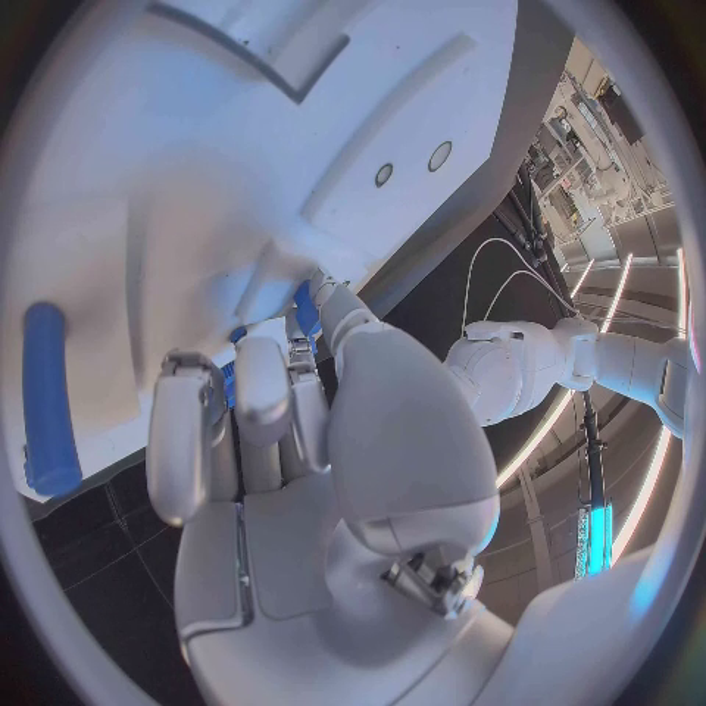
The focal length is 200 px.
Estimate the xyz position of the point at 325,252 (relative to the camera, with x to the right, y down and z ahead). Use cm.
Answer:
(-1.4, -5.3, 12.5)

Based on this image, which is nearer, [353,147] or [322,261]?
[353,147]

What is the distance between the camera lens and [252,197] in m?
0.064

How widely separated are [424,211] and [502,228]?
0.584 metres

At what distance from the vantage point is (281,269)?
10.6 centimetres

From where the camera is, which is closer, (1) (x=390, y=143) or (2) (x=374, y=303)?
(1) (x=390, y=143)

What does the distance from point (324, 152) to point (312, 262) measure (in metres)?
0.061

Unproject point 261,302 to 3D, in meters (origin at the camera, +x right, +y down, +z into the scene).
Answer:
(-0.053, -0.025, 0.115)

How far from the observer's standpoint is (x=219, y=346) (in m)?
0.127

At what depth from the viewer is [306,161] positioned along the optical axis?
0.216 feet

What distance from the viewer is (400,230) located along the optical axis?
0.171 metres

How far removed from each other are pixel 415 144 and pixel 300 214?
2.72 inches

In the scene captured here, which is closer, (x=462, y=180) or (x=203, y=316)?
(x=203, y=316)

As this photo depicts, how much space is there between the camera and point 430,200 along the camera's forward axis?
15.5 cm

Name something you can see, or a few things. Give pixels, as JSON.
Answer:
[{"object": "long blue cylindrical peg", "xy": [47, 397]}]

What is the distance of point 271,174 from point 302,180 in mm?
16

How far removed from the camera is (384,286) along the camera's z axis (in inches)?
13.15

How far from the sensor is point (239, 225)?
6.9cm
